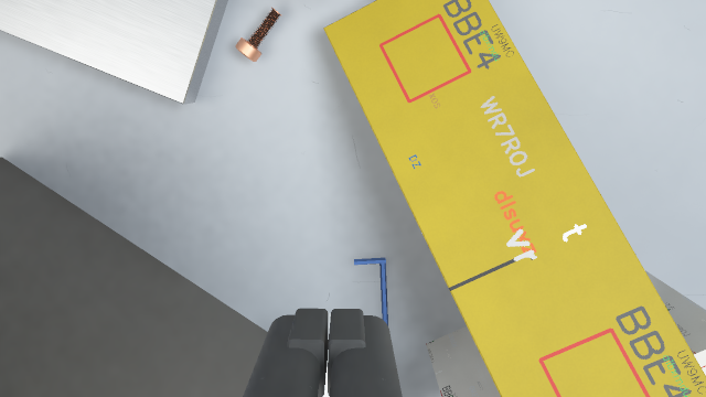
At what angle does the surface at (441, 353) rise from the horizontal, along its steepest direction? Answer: 90 degrees
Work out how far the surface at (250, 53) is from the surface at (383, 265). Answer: 12.3 centimetres
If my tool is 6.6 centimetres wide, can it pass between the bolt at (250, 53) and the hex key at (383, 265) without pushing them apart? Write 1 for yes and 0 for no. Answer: 1
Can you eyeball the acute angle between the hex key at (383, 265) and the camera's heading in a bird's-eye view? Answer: 0 degrees
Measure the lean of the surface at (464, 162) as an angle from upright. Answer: 65 degrees
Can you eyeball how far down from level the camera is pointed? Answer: 75 degrees
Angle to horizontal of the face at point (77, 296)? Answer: 90 degrees
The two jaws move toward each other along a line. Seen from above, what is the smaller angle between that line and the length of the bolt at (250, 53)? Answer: 51 degrees
